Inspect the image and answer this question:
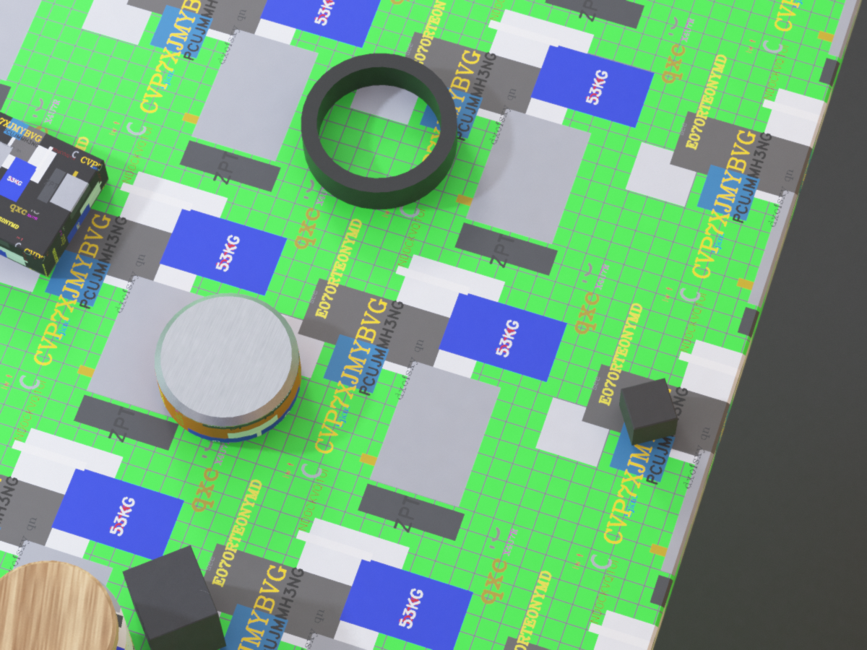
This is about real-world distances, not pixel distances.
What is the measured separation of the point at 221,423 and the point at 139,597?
12.6 cm

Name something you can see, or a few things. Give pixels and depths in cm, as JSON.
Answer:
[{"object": "cube", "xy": [648, 412], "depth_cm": 176.4}, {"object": "can", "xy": [227, 367], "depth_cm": 177.0}]

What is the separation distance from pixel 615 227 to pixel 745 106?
116 millimetres

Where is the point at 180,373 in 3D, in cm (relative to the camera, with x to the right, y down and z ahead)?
(-14.7, 2.8, 176.9)

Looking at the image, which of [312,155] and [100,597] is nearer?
[100,597]

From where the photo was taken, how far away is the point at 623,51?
6.197 feet

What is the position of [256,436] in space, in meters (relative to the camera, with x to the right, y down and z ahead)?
(-0.104, 0.066, 1.784)

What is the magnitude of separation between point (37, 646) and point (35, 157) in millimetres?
352

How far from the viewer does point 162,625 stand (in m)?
1.680

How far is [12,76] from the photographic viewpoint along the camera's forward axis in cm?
188.7

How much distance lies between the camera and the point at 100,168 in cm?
183.4

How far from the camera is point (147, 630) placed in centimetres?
167.9

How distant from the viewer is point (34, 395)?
180.2 cm

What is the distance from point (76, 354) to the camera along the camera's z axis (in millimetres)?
1812

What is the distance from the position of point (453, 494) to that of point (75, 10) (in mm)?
402

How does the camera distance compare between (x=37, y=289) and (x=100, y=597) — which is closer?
(x=100, y=597)

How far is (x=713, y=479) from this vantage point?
2.603 m

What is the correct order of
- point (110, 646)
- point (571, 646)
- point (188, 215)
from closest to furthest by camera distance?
point (110, 646), point (571, 646), point (188, 215)
